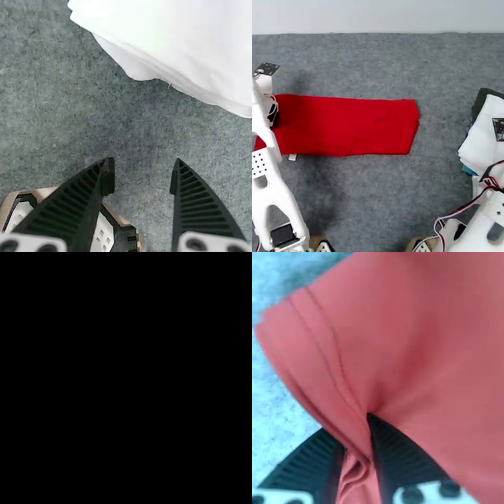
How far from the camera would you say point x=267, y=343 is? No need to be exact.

10 centimetres.

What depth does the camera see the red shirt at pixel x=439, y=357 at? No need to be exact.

11 centimetres.

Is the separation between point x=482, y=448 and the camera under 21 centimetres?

Yes.

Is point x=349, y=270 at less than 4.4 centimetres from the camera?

No.

